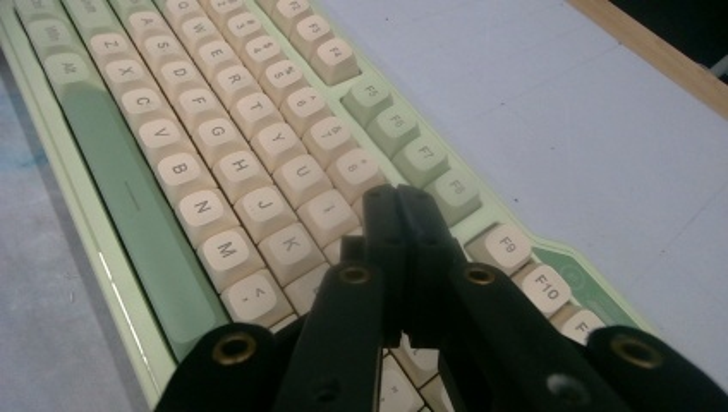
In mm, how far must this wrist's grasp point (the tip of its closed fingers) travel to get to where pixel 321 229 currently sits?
32

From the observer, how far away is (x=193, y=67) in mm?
163

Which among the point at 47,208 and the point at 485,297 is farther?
the point at 47,208

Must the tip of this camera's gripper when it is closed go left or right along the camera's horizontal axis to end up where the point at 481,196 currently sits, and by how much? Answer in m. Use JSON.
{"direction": "right", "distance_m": 0.040}

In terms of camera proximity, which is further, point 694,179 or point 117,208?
point 694,179

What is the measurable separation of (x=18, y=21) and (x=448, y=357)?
0.752ft

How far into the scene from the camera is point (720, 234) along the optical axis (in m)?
0.21

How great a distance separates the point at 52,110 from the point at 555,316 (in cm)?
20.7

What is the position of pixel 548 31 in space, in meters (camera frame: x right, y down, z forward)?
(0.144, -0.135, 0.288)

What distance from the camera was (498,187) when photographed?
199 millimetres

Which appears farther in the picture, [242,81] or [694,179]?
[694,179]

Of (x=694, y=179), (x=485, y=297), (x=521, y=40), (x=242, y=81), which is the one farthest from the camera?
(x=521, y=40)

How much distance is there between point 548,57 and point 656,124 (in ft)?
0.28

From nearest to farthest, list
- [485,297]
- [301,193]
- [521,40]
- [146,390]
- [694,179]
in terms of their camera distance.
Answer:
[485,297]
[146,390]
[301,193]
[694,179]
[521,40]

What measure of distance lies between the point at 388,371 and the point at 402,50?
20.2 centimetres

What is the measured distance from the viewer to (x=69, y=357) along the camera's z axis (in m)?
0.13

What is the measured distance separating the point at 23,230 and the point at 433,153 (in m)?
0.16

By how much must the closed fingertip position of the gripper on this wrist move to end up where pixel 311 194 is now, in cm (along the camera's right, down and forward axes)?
(-2.8, -1.1, 2.8)

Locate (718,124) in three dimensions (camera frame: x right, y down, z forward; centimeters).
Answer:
(25.2, -5.8, 26.3)

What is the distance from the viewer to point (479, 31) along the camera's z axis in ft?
0.89

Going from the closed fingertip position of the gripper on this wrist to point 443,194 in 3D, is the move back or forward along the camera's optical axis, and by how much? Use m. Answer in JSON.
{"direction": "forward", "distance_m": 0.031}

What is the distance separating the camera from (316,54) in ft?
0.56

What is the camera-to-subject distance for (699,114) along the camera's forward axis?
0.27m

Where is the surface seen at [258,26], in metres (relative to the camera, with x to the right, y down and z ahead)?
(-0.050, -0.085, 0.176)

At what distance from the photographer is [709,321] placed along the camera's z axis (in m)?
0.18

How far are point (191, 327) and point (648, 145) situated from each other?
10.93 inches

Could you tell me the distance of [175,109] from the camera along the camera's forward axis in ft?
0.51
